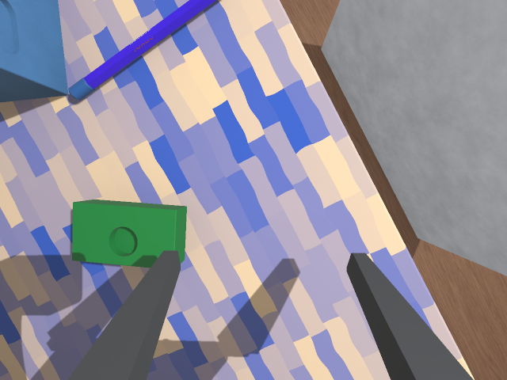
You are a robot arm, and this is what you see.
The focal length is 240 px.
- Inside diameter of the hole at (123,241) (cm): 2.0 cm
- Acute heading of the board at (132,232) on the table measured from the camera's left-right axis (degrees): 4 deg
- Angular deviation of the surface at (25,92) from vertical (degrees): 0 deg
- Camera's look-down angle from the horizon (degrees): 84 deg
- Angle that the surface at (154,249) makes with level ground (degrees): 0 deg
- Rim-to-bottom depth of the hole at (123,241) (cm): 0.6 cm
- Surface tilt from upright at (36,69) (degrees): 0 deg
